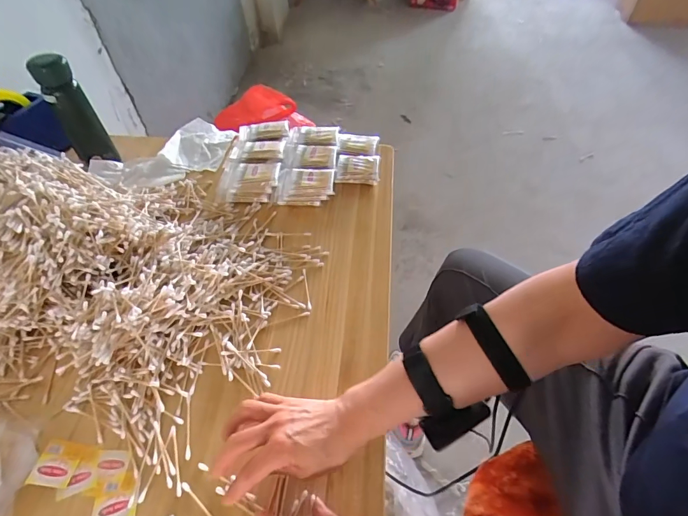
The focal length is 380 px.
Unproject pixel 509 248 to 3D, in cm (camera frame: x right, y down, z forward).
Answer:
(59.1, -3.5, 137.5)

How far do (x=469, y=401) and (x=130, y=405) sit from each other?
0.385 metres

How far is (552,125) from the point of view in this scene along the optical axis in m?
1.493

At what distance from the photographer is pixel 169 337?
49.7 cm

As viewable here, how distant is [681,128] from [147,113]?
76.68 inches

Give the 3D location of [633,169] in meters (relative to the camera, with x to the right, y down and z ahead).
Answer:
(1.086, -0.333, 1.442)

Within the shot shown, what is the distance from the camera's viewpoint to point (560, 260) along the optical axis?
1.366 metres

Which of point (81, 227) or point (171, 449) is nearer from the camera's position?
point (171, 449)

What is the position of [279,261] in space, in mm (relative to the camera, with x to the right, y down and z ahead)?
(-99, 5, 593)

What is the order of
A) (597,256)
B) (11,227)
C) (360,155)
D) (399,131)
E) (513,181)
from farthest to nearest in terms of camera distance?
1. (399,131)
2. (513,181)
3. (360,155)
4. (11,227)
5. (597,256)

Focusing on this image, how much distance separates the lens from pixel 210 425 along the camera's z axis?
1.467 ft

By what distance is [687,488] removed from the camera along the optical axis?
0.977 ft

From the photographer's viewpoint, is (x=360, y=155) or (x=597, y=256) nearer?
(x=597, y=256)

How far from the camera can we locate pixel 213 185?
68.4cm

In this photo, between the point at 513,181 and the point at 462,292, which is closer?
the point at 462,292

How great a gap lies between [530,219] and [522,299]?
1185 mm

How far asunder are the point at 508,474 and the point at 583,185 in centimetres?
129.2

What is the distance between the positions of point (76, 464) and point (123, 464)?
5.2 centimetres

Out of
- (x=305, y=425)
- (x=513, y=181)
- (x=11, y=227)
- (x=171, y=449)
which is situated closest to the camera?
(x=305, y=425)

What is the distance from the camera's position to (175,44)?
1306 mm

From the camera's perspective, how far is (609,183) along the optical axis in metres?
1.436

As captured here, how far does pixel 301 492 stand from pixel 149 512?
0.510ft

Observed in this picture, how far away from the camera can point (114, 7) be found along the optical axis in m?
1.058
